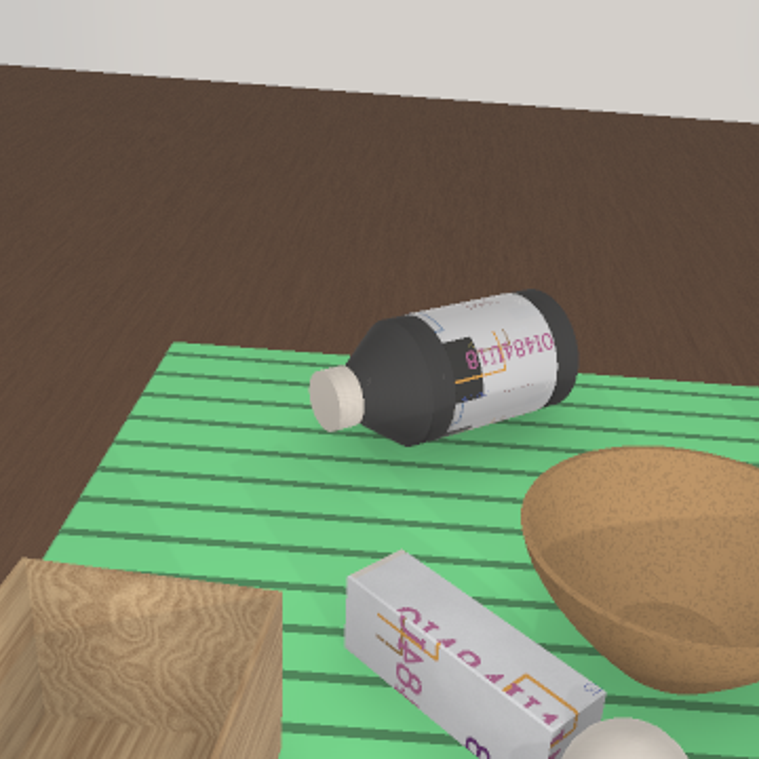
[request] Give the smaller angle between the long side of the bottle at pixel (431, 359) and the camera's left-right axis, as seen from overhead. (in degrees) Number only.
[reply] 32
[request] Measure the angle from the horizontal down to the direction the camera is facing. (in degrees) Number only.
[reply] 27
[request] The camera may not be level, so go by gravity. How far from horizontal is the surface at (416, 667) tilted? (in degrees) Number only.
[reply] 90
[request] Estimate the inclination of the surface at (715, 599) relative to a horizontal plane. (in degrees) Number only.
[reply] 47
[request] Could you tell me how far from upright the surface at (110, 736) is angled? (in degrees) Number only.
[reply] 90
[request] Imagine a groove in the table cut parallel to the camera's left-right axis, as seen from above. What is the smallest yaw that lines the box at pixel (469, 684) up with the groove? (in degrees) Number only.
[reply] 49
